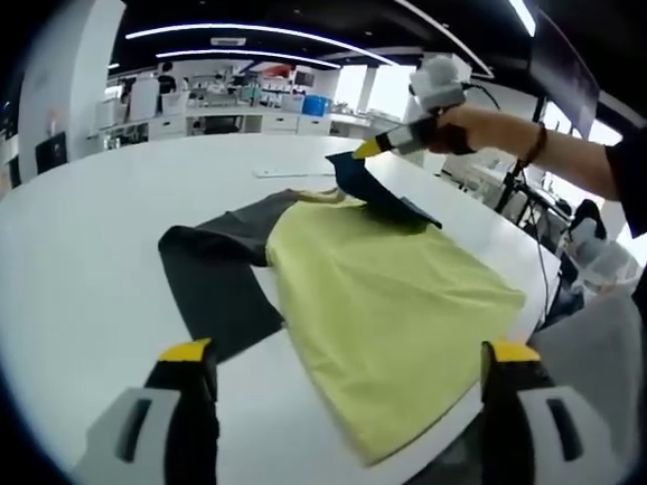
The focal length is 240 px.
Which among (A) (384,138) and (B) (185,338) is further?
(A) (384,138)

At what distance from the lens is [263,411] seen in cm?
14.3

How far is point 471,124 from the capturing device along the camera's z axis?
22.3cm

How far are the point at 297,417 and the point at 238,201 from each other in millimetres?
365

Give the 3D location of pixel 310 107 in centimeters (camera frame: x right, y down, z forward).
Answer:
(-18.9, -163.0, 252.5)

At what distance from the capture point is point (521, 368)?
59mm

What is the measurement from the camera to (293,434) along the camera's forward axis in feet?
0.432

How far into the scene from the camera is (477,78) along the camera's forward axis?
3445mm

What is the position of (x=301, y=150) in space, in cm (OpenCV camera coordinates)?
(-8.3, -33.2, 80.4)

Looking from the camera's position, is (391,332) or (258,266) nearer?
(391,332)

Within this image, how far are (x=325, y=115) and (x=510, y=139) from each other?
2.759 meters

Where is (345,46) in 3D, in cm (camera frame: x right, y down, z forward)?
(38.2, -479.9, 425.3)

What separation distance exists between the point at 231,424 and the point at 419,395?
0.161 meters

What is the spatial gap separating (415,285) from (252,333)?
211mm

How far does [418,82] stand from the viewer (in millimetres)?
248

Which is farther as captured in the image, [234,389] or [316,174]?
[316,174]

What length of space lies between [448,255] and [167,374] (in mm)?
410

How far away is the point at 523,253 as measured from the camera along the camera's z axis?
1.474ft

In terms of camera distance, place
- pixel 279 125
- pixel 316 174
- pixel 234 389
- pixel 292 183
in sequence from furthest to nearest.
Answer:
pixel 279 125 → pixel 316 174 → pixel 292 183 → pixel 234 389

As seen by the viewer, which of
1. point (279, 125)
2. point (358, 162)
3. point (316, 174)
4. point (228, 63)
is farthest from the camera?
point (228, 63)

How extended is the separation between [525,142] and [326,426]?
35.9 centimetres

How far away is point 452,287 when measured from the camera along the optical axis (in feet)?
0.973

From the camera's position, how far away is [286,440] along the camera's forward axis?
0.413 feet
